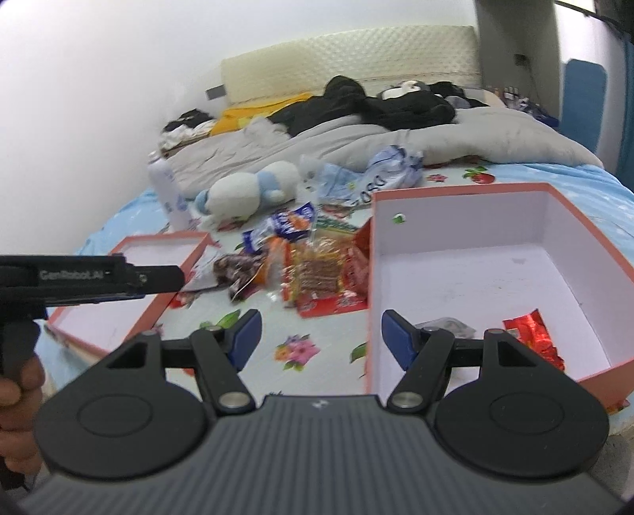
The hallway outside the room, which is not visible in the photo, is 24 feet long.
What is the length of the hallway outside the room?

The hallway outside the room is 24 feet long.

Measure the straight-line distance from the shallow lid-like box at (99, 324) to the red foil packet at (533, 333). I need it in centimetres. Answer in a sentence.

The shallow lid-like box at (99, 324) and the red foil packet at (533, 333) are 71.7cm apart.

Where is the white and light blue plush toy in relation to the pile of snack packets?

Next to the pile, behind it

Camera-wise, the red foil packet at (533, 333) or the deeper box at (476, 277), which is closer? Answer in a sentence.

Of the two, the red foil packet at (533, 333) and the deeper box at (476, 277), the one nearest the camera is the red foil packet.

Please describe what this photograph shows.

A black gripper is held over a bed on which two open boxes, a pile of packaged snacks, a plush toy and rumpled bedding are spread out.

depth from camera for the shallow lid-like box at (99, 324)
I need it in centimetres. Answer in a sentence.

In camera coordinates, the shallow lid-like box at (99, 324) has a depth of 44.7cm.

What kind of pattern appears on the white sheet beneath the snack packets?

The white sheet has a pattern of colorful flowers, fruit and green leaves.

